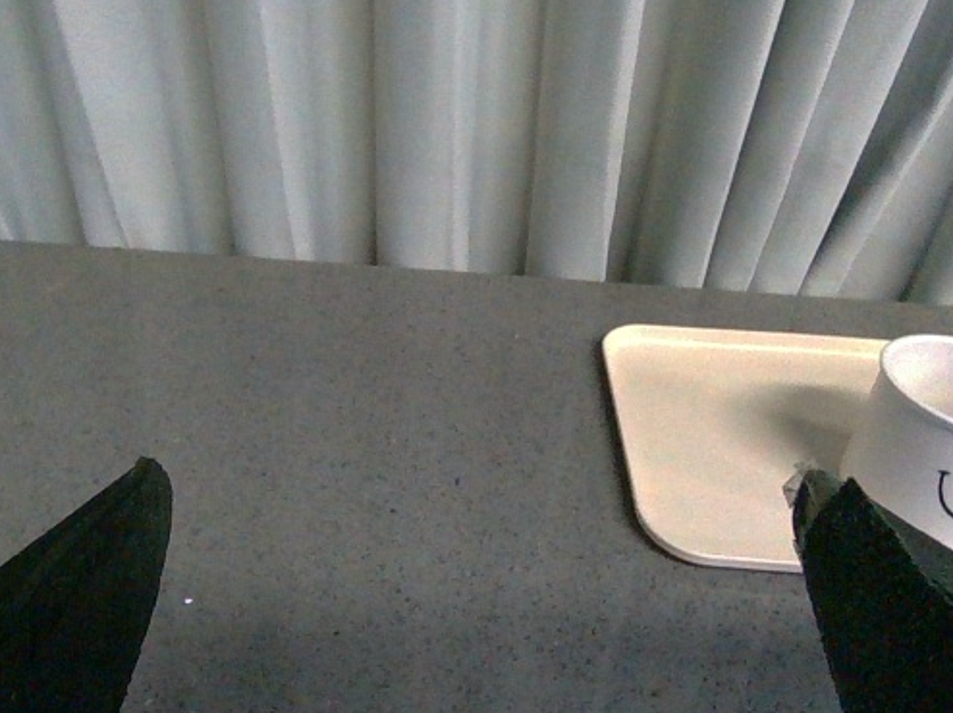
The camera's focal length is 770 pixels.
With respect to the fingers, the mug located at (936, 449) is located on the right.
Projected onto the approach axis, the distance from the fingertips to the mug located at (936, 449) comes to 8 inches.
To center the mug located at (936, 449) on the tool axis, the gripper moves 9 inches to the right and 6 inches down.
